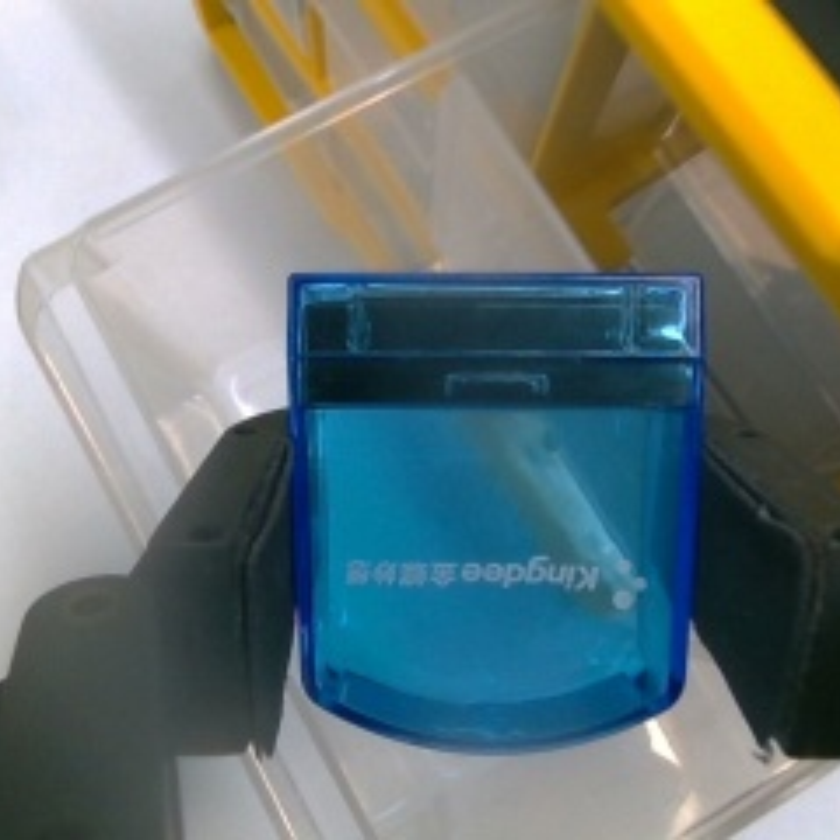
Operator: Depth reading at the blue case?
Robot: approx. 8.2 cm
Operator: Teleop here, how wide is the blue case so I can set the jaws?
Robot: approx. 4.4 cm
